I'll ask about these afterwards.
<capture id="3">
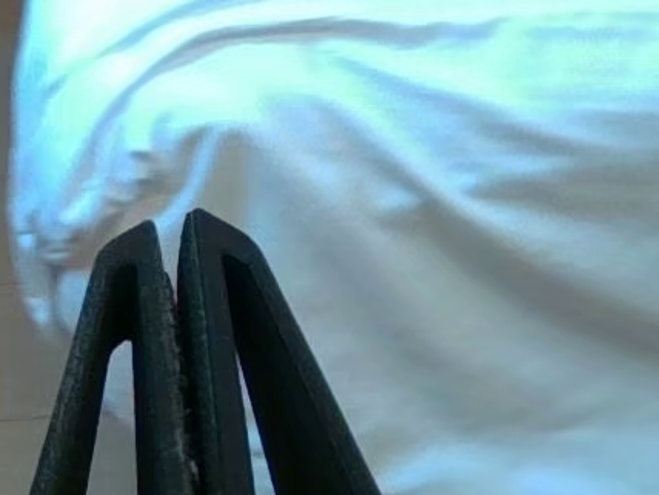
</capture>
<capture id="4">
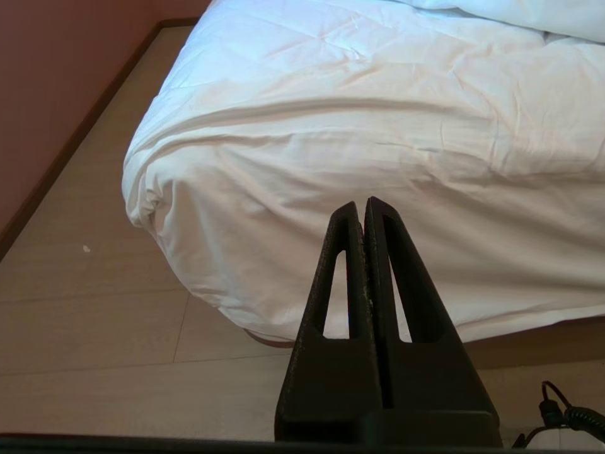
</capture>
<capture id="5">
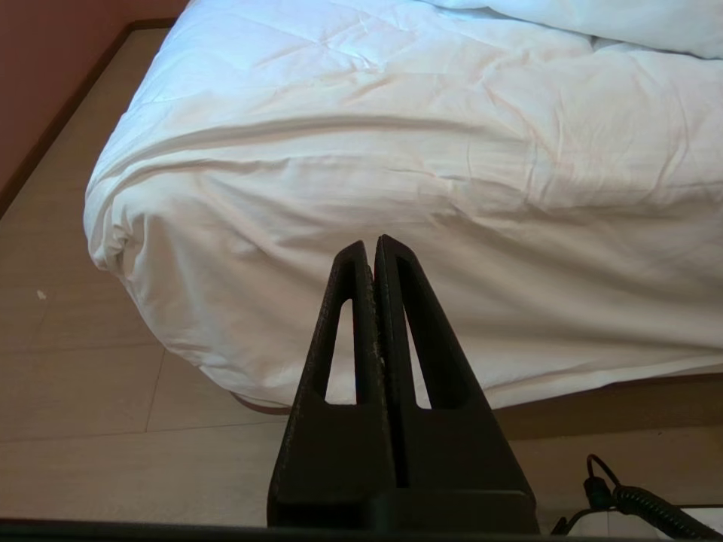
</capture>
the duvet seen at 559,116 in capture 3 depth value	46.9 cm
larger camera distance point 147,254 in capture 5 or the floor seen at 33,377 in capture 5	The floor seen at 33,377 in capture 5
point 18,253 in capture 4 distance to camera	120.4 cm
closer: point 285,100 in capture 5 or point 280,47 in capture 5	Point 285,100 in capture 5
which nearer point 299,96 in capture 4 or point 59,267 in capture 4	Point 299,96 in capture 4
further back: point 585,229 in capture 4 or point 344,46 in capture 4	Point 344,46 in capture 4
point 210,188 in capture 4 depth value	44.8 cm
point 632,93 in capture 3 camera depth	47.2 cm
